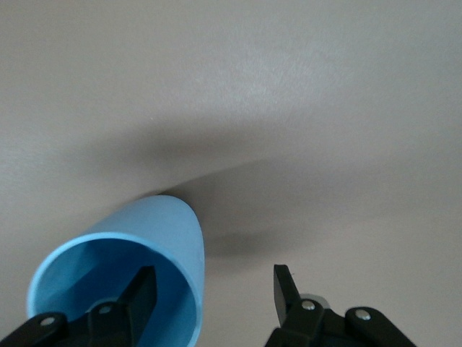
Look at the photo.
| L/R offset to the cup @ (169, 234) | 2.1 centimetres to the left. |
